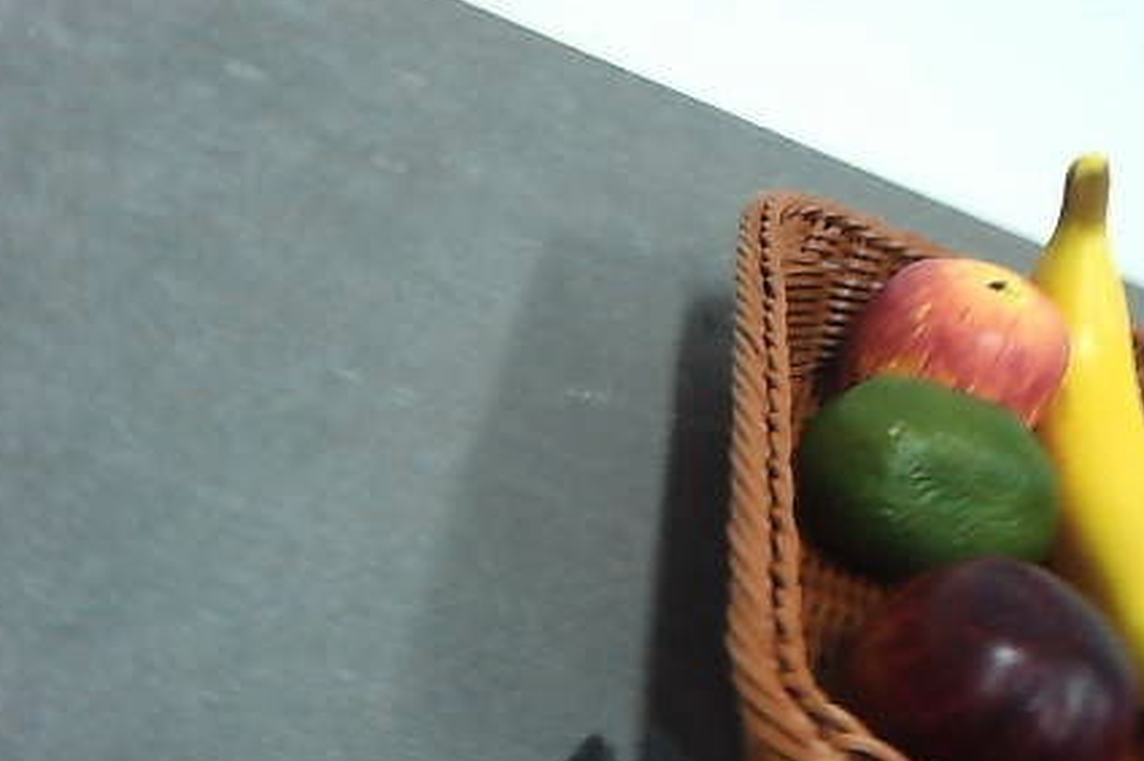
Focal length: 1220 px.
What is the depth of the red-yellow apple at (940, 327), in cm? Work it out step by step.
Physical span ≈ 6.6 cm
Edge pixels: (863, 310), (1068, 357)
Apparent span = √((1068 − 863)² + (357 − 310)²) = 210 px
Distance from the camera = focal length × physical span / apparent span = 1220 × 6.6 / 210 = 38.3 cm
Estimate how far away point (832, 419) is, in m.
0.343
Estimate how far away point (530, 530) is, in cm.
33.2
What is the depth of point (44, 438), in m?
0.289
